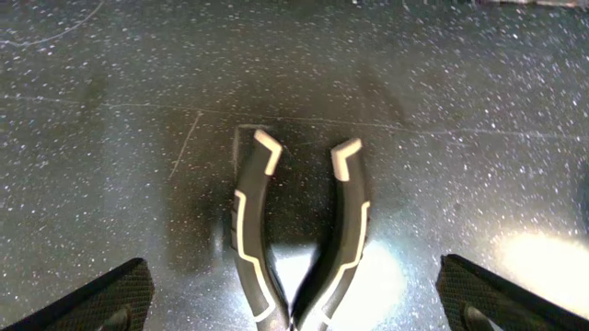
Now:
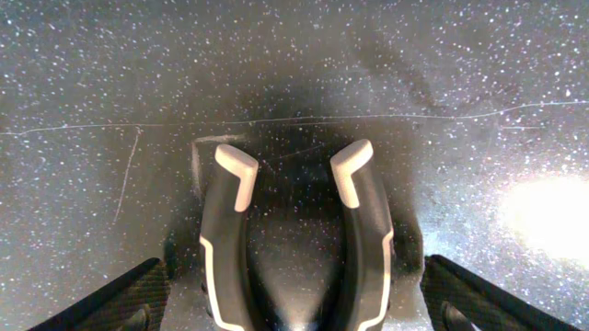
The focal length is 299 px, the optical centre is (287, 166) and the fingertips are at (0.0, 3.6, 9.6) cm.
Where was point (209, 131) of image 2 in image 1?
[249, 120]
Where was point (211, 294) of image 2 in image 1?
[239, 233]
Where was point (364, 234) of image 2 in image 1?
[350, 201]
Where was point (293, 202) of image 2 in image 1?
[301, 178]
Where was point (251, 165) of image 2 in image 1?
[279, 144]
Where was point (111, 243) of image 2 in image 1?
[164, 193]
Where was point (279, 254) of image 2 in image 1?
[286, 216]
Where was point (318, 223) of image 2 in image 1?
[317, 196]
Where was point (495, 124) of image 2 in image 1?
[445, 140]
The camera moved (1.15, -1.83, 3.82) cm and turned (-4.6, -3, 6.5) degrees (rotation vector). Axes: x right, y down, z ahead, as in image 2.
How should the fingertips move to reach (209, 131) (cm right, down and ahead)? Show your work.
Match in image 1: (249, 120)
Lens distortion: small
Without the rotation = (249, 120) rotated by (4.6, 3, -6.5) degrees = (258, 99)
Parallax in x = 258 - 209 = 49 px
Pixels from centre = 258 - 287 = -29 px
Depth = (focal length * move right - pixels from centre * move ahead) / parallax = (299 * 1.15 - (-29) * 3.82) / 49 = (343.85 - (-110.78)) / 49 = 454.63 / 49 = 9.3 cm
Right of the camera = (x - centre x) * depth / focal length = (209 - 287) * 9.3 / 299 = -2.4 cm
Down from the camera = (y - centre y) * depth / focal length = (131 - 166) * 9.3 / 299 = -1.1 cm
Offset = (right, down, depth) - fingertips = (-2.4, -1.1, 9.3) - (0.0, 3.6, 9.6) = (-2.4, -4.7, -0.3) cm
Between the fingers? no
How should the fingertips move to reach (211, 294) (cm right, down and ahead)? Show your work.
Match in image 1: (239, 233)
Lens distortion: small
Without the rotation = (239, 233) rotated by (4.6, 3, -6.5) degrees = (262, 212)
Parallax in y = 212 - 294 = -82 px
Pixels from centre = 212 - 166 = 46 px
Depth = (focal length * move down - pixels from centre * move ahead) / parallax = (299 * (-1.83) - 46 * 3.82) / (-82) = (-547.17 - 175.72) / (-82) = -722.89 / (-82) = 8.8 cm
Right of the camera = (x - centre x) * depth / focal length = (211 - 287) * 8.8 / 299 = -2.2 cm
Down from the camera = (y - centre y) * depth / focal length = (294 - 166) * 8.8 / 299 = 3.8 cm
Offset = (right, down, depth) - fingertips = (-2.2, 3.8, 8.8) - (0.0, 3.6, 9.6) = (-2.2, 0.2, -0.8) cm
Between the fingers? maybe
